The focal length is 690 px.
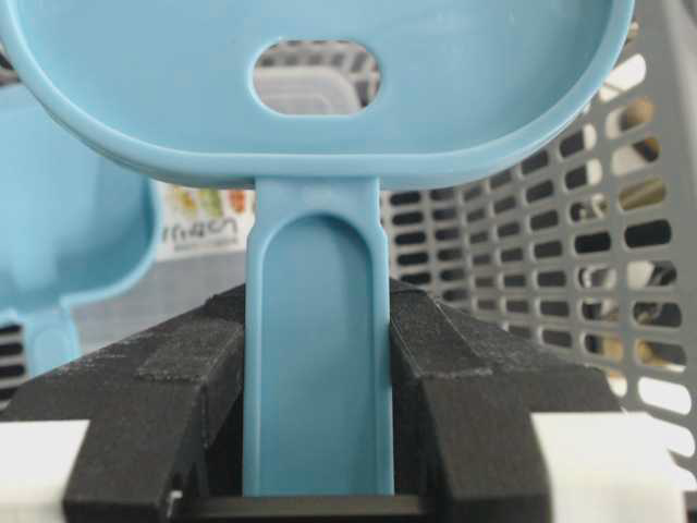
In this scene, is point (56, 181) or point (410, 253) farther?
point (410, 253)

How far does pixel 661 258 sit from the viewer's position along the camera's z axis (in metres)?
0.28

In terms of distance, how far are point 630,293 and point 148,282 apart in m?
0.25

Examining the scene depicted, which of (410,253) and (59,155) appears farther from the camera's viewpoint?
(410,253)

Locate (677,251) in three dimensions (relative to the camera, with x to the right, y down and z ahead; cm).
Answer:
(13.6, -0.2, 27.5)

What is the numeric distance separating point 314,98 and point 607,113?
16.6 centimetres

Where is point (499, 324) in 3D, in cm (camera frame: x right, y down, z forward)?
(10.0, 4.1, 42.5)

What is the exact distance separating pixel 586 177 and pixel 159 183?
0.25 m

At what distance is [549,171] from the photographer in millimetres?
359

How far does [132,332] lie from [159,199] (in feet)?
0.26

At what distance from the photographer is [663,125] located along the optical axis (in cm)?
27.5

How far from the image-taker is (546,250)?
41.6 centimetres

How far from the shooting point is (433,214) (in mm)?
489

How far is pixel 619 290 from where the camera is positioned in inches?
12.31

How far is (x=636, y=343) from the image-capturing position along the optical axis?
30.6cm

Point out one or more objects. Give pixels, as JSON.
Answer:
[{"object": "handle", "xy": [318, 327]}]

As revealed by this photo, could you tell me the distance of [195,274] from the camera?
39.4 centimetres

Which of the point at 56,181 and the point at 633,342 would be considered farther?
the point at 56,181
